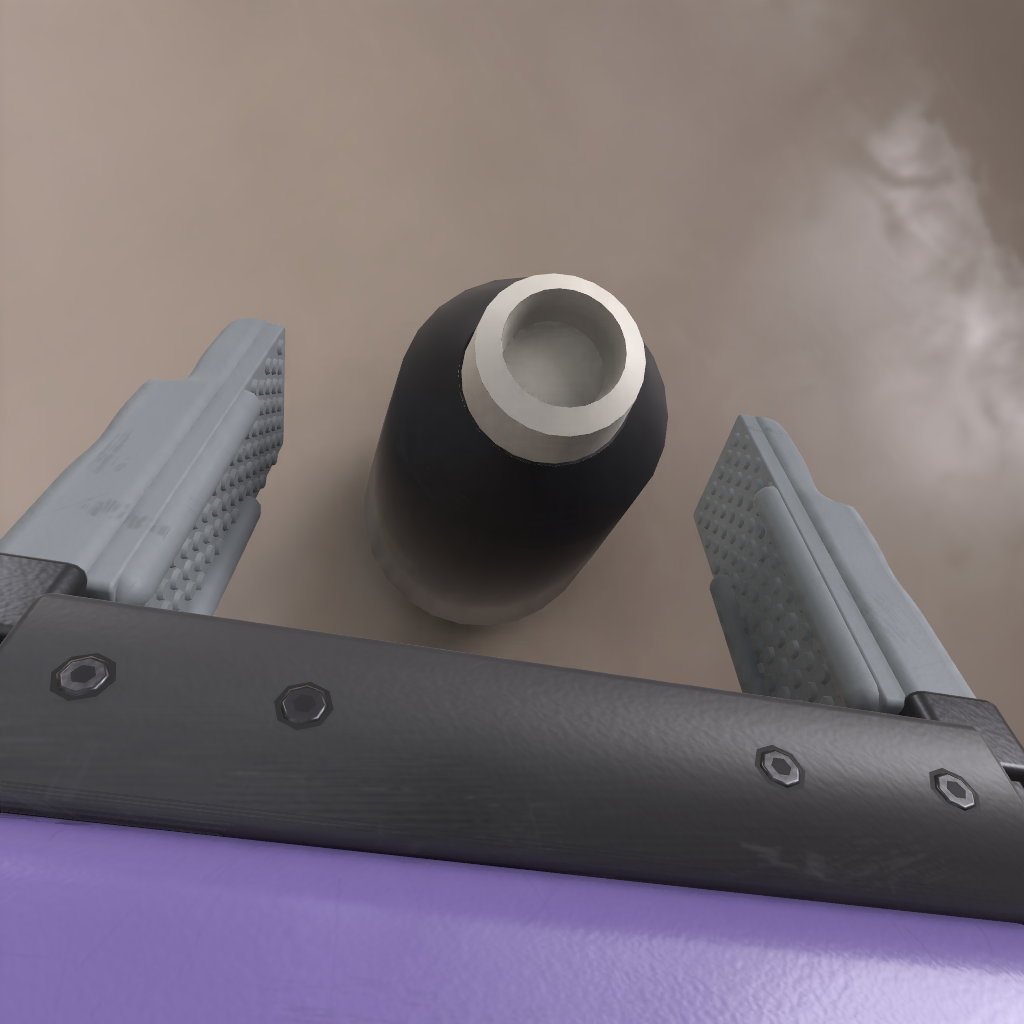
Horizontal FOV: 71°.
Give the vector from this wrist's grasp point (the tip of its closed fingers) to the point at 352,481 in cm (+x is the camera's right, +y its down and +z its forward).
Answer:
(-4.7, 0.9, 6.0)

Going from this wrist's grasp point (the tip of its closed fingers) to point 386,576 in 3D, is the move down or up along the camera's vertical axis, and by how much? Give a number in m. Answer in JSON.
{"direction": "down", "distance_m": 0.036}

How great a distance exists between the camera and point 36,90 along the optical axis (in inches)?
8.78

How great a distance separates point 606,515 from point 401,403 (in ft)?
0.126

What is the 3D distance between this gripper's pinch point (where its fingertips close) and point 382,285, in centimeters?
10.1

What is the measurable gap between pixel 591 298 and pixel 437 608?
103 millimetres

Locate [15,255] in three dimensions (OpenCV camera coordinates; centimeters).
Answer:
(-14.8, -7.6, 21.1)

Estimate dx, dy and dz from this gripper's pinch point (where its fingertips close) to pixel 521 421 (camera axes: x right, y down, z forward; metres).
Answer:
(0.002, 0.006, -0.054)

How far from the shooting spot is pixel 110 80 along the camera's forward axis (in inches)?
8.95

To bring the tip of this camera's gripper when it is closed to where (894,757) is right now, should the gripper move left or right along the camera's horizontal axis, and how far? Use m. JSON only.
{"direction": "right", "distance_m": 0.038}

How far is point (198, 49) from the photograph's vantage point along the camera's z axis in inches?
9.23

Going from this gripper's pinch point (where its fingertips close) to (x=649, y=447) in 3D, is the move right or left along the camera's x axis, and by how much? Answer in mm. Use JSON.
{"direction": "right", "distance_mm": 24}

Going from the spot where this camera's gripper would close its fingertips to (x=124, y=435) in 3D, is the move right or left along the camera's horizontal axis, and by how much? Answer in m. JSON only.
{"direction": "left", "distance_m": 0.054}

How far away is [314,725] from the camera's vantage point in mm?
59

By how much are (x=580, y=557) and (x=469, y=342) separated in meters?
0.051

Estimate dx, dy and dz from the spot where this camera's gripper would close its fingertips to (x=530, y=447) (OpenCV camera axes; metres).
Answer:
(0.004, 0.009, -0.049)

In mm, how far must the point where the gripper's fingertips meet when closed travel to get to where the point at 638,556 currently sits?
86

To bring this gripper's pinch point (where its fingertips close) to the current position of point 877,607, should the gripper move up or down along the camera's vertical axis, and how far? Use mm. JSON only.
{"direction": "down", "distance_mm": 32}

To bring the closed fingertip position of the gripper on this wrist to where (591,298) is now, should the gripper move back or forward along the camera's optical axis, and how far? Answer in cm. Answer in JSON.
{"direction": "back", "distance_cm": 5.0}

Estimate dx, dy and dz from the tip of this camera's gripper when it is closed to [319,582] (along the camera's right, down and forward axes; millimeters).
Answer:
(-55, 38, 52)
